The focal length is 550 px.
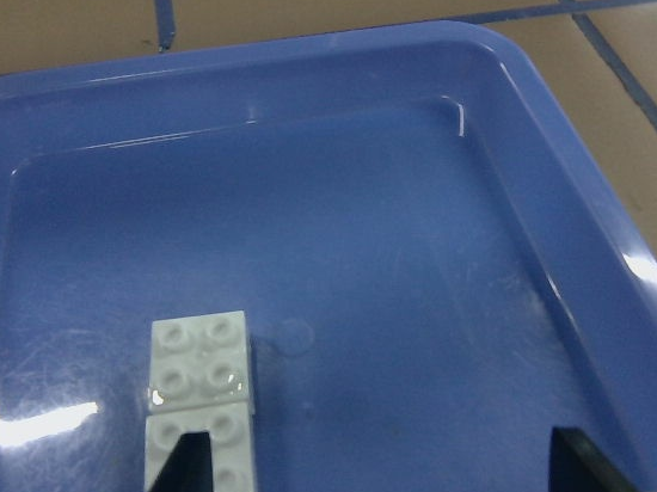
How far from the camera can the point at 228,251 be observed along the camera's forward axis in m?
0.235

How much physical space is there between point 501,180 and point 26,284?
0.209m

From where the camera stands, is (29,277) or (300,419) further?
(29,277)

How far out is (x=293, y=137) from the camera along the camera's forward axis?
0.887 feet

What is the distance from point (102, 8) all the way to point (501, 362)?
29.6 centimetres

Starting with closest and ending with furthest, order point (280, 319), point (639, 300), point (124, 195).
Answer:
1. point (639, 300)
2. point (280, 319)
3. point (124, 195)

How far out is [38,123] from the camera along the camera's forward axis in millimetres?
251

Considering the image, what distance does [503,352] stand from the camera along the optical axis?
0.212m

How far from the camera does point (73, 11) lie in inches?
12.82

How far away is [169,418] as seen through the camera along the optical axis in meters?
0.178

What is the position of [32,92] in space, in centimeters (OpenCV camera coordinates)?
(-12.9, -6.7, 24.2)

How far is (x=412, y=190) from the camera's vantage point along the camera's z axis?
25.4 centimetres

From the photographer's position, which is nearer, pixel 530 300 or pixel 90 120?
pixel 530 300

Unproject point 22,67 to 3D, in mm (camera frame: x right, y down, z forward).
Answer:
(-164, -96, 298)

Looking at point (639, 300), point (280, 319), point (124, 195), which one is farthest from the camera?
point (124, 195)

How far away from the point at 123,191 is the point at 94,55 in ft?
0.333

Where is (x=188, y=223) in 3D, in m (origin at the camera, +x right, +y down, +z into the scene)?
(-0.061, -0.010, 0.243)

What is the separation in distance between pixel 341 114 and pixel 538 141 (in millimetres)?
98

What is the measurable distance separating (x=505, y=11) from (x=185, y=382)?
11.21 inches

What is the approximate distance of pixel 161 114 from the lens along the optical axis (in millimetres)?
261

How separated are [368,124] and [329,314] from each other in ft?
0.347

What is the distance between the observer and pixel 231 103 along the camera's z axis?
265 mm

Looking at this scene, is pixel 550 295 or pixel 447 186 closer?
pixel 550 295
